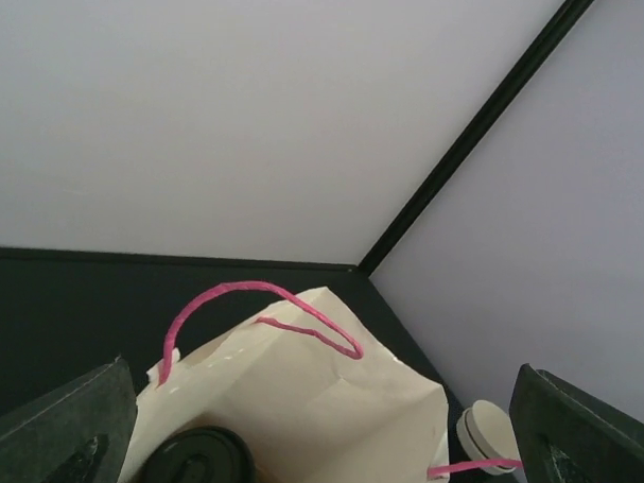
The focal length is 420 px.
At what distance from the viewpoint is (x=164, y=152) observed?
54.5cm

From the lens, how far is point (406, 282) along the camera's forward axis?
93.3cm

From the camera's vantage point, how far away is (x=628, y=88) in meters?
0.660

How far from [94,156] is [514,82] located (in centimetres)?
71.7

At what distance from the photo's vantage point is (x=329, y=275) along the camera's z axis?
2.851 feet

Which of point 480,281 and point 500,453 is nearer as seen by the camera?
point 500,453

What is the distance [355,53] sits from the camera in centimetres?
58.4

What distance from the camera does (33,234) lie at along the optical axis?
533 mm

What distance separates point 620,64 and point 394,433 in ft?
2.330

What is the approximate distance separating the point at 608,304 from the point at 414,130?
16.96 inches

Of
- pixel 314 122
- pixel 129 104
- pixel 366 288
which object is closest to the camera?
pixel 129 104

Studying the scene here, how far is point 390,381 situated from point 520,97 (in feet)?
2.277

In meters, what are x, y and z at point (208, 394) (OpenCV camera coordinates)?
(-0.081, 0.109, 0.295)

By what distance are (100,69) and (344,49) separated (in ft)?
1.004

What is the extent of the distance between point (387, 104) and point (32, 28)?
18.85 inches

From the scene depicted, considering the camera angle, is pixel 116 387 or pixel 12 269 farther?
pixel 12 269

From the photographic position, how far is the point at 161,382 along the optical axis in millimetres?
188

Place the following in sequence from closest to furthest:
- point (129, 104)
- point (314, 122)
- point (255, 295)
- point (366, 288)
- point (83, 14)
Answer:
point (83, 14)
point (129, 104)
point (314, 122)
point (255, 295)
point (366, 288)

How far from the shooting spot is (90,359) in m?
0.455

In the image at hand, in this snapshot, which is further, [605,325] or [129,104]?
[605,325]

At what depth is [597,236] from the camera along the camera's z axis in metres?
0.677

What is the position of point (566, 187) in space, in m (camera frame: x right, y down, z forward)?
(0.422, -0.094, 0.716)

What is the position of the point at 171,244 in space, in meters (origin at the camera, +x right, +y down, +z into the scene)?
(-0.240, 0.005, 0.662)
